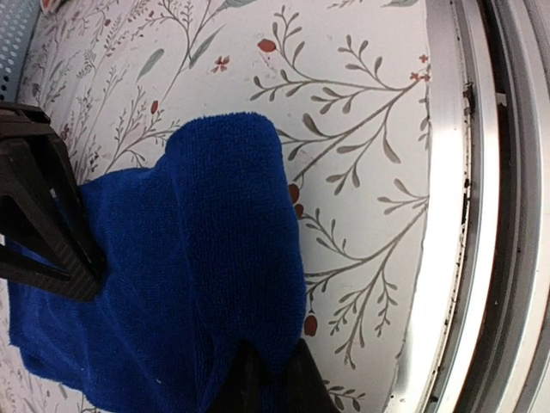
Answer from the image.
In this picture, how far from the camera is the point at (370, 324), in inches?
approx. 3.9 in
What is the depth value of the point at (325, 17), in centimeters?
approx. 12.3 cm
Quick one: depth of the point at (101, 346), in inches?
approx. 5.0 in
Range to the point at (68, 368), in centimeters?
approx. 14.1 cm
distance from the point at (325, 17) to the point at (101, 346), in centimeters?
approx. 20.5 cm
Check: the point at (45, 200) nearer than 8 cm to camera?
no
